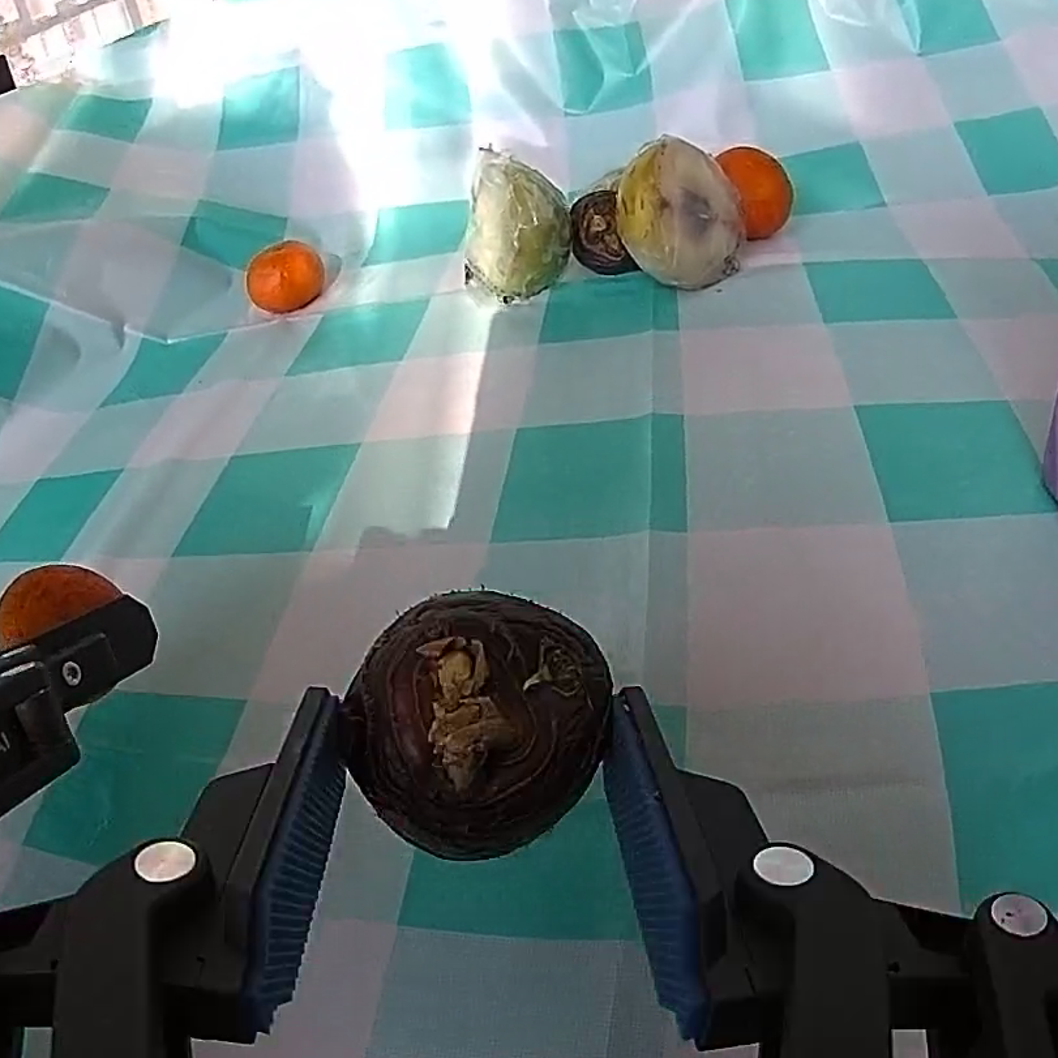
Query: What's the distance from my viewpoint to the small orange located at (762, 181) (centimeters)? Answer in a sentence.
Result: It's roughly 32.3 cm from the lens.
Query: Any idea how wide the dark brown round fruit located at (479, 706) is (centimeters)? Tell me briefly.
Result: Just about 3.7 cm.
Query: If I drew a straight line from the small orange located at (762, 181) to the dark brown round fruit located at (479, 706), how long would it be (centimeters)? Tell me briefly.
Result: Roughly 30.6 cm.
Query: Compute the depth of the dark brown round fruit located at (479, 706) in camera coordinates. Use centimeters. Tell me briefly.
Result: 10.8 cm, roughly.
